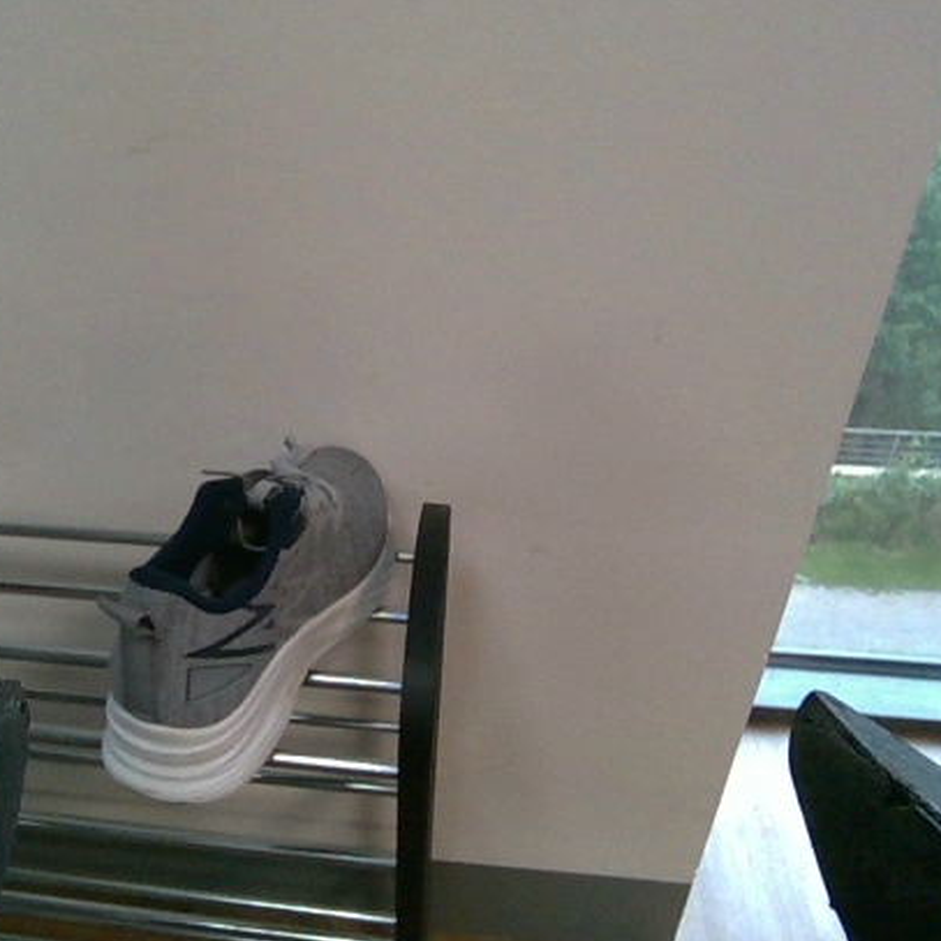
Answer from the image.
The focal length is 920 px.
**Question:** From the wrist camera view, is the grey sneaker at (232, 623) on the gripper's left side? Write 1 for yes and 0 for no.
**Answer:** 1

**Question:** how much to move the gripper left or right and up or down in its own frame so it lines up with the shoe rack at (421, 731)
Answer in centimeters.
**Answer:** 3.2 cm to the right / 24.4 cm down

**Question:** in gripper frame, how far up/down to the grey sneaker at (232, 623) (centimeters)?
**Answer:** 19.9 cm down

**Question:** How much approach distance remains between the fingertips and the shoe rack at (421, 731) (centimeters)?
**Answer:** 25.2 cm

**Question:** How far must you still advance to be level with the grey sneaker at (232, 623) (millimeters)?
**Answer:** 278 mm

